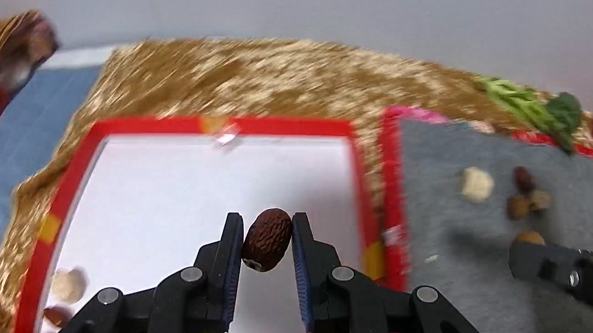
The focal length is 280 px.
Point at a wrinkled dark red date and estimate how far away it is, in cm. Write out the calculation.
Pixel: (266, 239)
Opposite edges: (248, 229), (287, 249)
Size in the image = sqrt((287 - 248)**2 + (249 - 229)**2) = 44 px
True size ~ 1.8 cm
Depth = focal length * true size / size in the image = 280 * 1.8 / 44 = 11.5 cm
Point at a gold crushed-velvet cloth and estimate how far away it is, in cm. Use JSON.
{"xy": [270, 73], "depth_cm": 32.9}
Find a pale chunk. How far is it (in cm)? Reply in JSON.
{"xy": [69, 285], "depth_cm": 17.1}
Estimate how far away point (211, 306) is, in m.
0.072
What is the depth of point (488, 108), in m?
0.291
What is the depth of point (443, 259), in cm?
18.1
